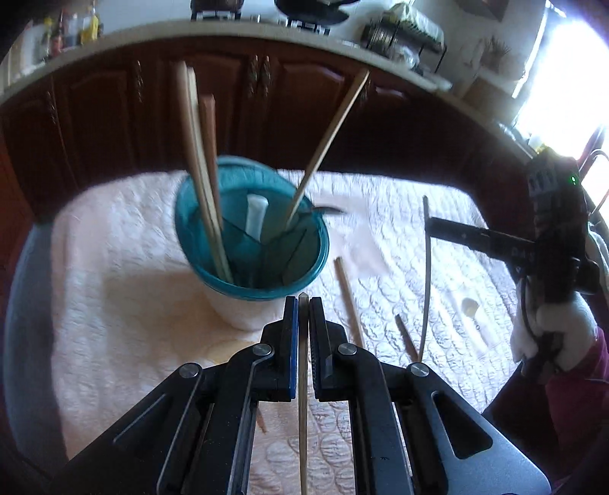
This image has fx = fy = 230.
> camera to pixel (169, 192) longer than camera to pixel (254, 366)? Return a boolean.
true
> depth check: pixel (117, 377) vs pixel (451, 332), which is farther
pixel (451, 332)
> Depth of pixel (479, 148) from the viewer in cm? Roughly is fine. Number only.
66
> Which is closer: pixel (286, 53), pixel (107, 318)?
pixel (107, 318)
